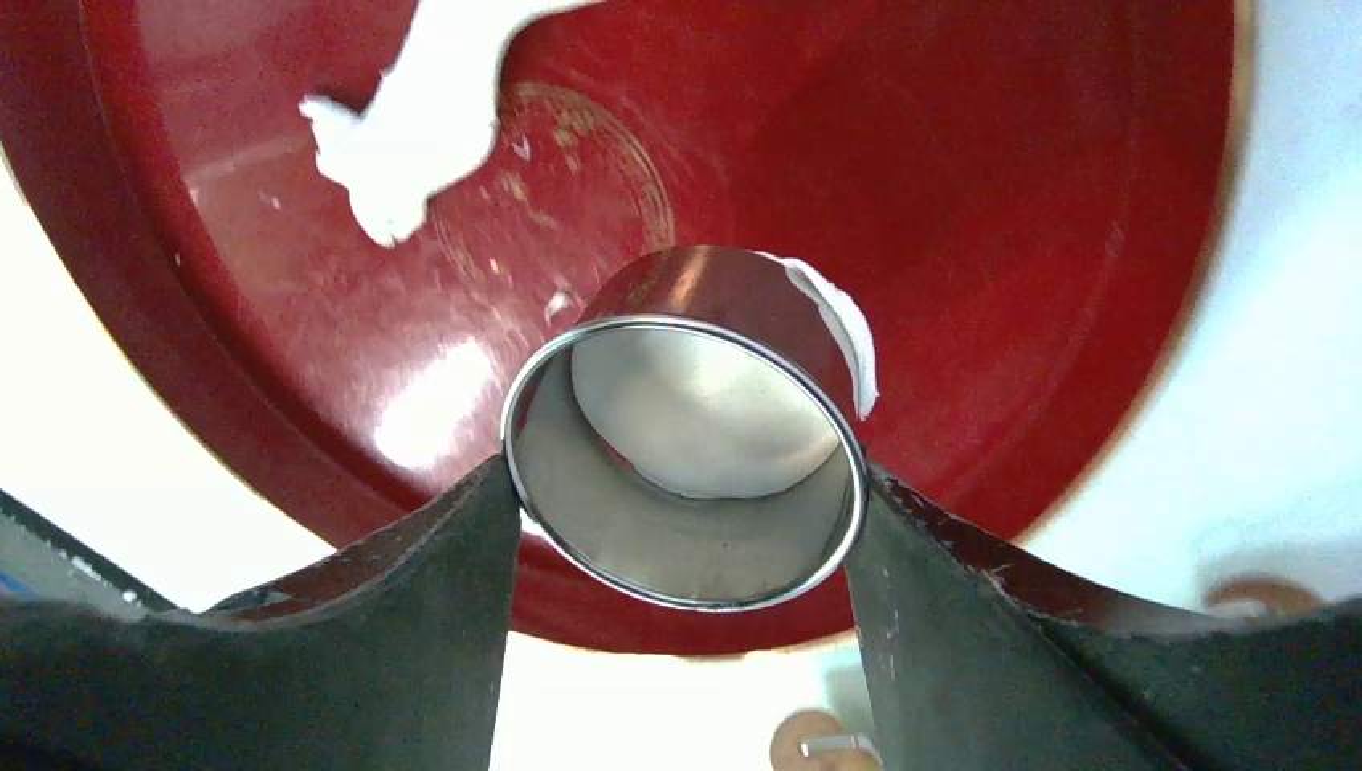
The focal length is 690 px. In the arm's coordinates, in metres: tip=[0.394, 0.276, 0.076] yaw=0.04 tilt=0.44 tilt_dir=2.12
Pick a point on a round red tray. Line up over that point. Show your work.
Round red tray: at (958, 148)
Where the gripper would land: (697, 434)
Gap right in the image ≈ 0.051 m
Gap up in the image ≈ 0.060 m
Image right, in the arm's axes = (cos(yaw), sin(yaw)) = (cos(0.04), sin(0.04)) = (0.999, 0.040)
Image up, in the arm's axes = (-sin(yaw), cos(yaw)) = (-0.040, 0.999)
Move = gap right × image right + gap up × image up = 0.051 × (0.999, 0.040) + 0.060 × (-0.040, 0.999) = (0.049, 0.062) m
Goal = tip + move = (0.394, 0.276) + (0.049, 0.062) = (0.443, 0.338) m
Length of the move = √(0.049² + 0.062²) = 0.079 m
Lined up already (within 0.02 m)? 0.079 ≥ 0.02, so no
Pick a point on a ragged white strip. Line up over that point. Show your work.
Ragged white strip: at (403, 148)
Where the gripper would land: (697, 434)
Gap right in the image ≈ -0.084 m
Gap up in the image ≈ 0.056 m
Image right, in the arm's axes = (cos(yaw), sin(yaw)) = (cos(0.04), sin(0.04)) = (0.999, 0.040)
Image up, in the arm's axes = (-sin(yaw), cos(yaw)) = (-0.040, 0.999)
Move = gap right × image right + gap up × image up = -0.084 × (0.999, 0.040) + 0.056 × (-0.040, 0.999) = (-0.086, 0.053) m
Goal = tip + move = (0.394, 0.276) + (-0.086, 0.053) = (0.308, 0.329) m
Length of the move = √((-0.086)² + 0.053²) = 0.101 m
Lined up already (within 0.02 m)? 0.101 ≥ 0.02, so no
